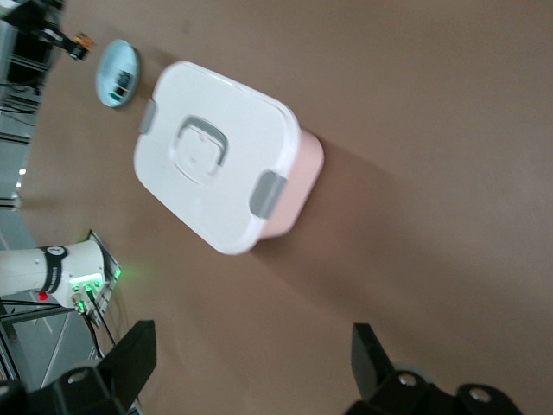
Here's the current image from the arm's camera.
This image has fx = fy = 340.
depth from camera for the spot at pixel column 183, row 177
A) 159 millimetres B) 368 millimetres C) 560 millimetres D) 241 millimetres
Answer:
C
depth from camera for the spot at pixel column 401, row 271
A) 505 millimetres B) 1573 millimetres C) 2774 millimetres D) 892 millimetres
Answer:
A
depth from camera for the spot at pixel column 263, row 186
A) 255 millimetres B) 139 millimetres C) 468 millimetres
Answer:
C
depth from camera for the spot at pixel column 310, row 341
A) 2495 millimetres B) 584 millimetres C) 1207 millimetres D) 5155 millimetres
Answer:
B
